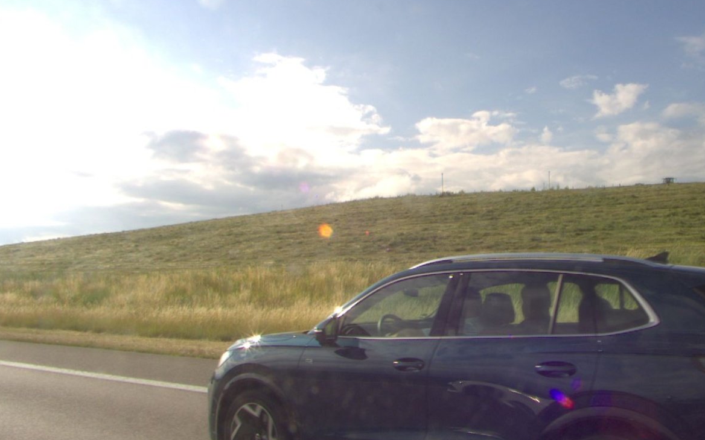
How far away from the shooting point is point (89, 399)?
8245 mm

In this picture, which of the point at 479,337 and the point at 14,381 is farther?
the point at 14,381

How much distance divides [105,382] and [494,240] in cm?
3618

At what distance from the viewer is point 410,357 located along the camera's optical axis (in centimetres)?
358

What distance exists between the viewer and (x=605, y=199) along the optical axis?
60.9 meters

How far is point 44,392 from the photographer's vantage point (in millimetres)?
8895

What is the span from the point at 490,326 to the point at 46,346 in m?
15.8

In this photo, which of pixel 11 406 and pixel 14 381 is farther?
pixel 14 381

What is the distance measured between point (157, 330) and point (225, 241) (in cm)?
4859

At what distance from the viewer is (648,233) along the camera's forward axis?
36602 millimetres

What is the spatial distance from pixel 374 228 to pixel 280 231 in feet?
45.6

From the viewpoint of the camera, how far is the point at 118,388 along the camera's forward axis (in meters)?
9.14

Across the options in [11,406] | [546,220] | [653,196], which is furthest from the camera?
[653,196]

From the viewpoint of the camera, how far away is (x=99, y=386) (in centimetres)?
937

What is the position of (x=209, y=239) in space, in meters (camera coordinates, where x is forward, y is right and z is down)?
(75.82, -17.27, 2.44)

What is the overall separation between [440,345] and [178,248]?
216 feet

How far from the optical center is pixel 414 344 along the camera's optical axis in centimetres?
362

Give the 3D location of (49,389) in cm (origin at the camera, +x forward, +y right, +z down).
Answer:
(910, -435, 240)

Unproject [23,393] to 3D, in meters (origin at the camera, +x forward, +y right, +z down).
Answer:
(8.69, -4.49, 2.34)

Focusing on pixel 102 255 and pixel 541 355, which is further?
pixel 102 255

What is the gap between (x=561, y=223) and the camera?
45.0 m

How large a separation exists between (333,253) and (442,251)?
9805mm

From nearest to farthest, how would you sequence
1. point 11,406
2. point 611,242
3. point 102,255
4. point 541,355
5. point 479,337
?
1. point 541,355
2. point 479,337
3. point 11,406
4. point 611,242
5. point 102,255
